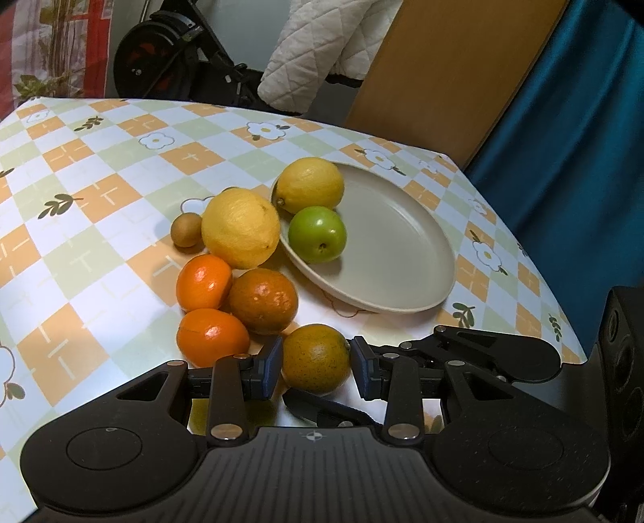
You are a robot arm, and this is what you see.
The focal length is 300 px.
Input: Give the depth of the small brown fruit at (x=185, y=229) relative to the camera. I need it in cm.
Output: 21
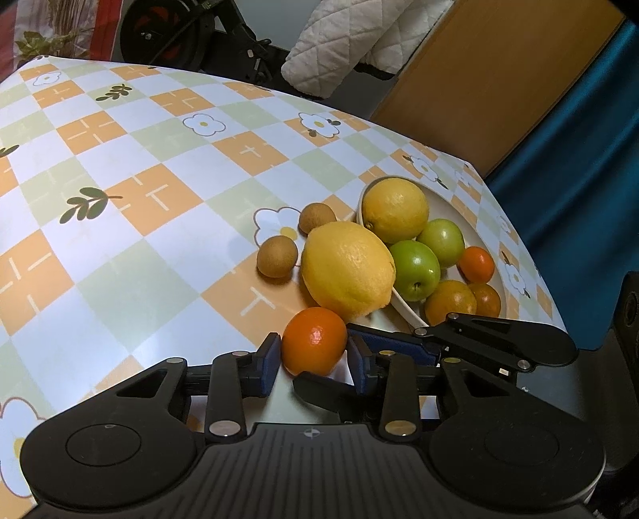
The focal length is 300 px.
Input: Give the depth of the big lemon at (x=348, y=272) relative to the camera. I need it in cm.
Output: 17
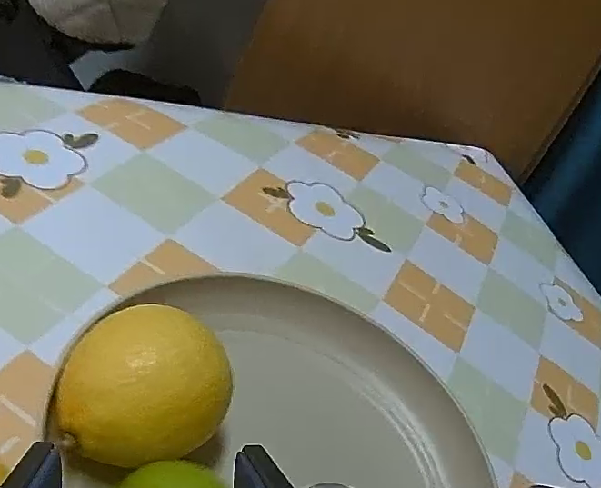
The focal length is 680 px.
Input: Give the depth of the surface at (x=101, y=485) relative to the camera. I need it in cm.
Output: 22
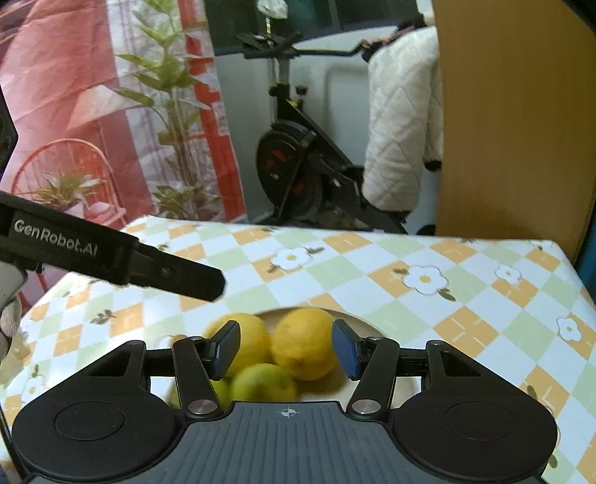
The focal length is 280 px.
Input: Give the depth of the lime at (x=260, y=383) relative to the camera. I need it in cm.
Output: 18
